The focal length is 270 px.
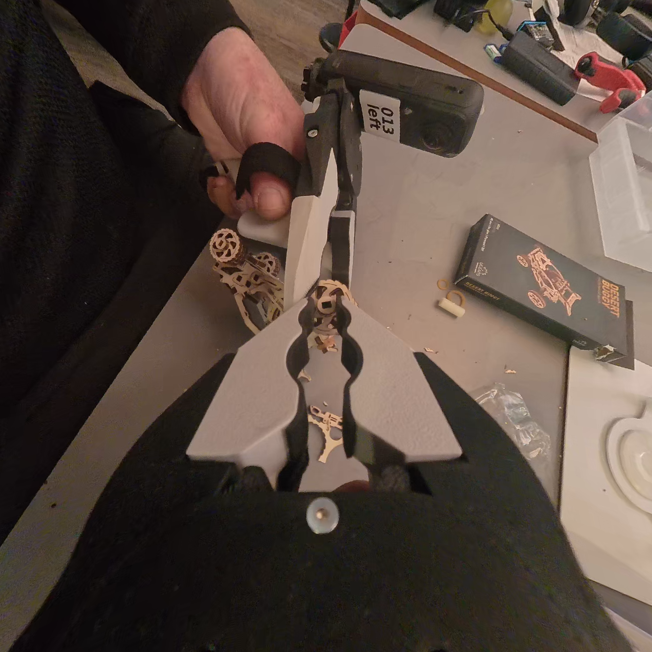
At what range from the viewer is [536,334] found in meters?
0.299

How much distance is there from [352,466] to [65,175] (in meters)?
0.272

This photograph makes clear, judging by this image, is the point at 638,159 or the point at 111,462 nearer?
the point at 111,462

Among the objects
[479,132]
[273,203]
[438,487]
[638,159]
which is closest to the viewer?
[438,487]

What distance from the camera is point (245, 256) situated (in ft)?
0.608

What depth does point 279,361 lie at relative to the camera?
0.295 ft

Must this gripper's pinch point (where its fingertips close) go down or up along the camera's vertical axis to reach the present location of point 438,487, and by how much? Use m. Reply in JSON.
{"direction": "down", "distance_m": 0.049}

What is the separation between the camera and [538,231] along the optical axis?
1.146ft

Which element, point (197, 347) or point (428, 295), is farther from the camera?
point (428, 295)

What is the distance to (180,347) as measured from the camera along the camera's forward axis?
0.224 meters

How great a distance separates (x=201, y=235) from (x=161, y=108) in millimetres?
1293

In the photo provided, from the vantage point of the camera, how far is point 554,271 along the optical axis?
0.298 metres

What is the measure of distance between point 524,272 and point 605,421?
0.171 meters

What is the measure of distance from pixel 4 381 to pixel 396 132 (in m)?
0.308

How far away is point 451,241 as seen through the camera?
31.7 centimetres

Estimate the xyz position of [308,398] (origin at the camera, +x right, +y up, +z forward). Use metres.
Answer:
(-0.015, -0.061, 0.232)

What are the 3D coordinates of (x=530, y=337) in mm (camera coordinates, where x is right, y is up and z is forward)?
(222, -12, 297)

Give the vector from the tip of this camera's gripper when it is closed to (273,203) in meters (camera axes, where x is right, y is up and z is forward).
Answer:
(-0.031, 0.056, 0.005)

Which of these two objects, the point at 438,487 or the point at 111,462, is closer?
the point at 438,487

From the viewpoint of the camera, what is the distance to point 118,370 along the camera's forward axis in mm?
214

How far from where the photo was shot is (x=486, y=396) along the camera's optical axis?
25.6 cm

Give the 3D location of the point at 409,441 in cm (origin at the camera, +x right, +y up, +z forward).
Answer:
(2.0, -2.8, 6.6)

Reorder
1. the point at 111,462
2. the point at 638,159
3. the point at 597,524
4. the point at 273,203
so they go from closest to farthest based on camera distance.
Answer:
the point at 273,203 → the point at 111,462 → the point at 597,524 → the point at 638,159

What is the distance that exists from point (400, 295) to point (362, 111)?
15.7 centimetres

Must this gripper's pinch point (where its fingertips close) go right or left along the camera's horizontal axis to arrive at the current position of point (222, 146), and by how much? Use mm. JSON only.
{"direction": "left", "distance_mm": 79}

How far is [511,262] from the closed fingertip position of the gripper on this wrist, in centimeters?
24.6

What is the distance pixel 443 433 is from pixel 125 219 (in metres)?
0.272
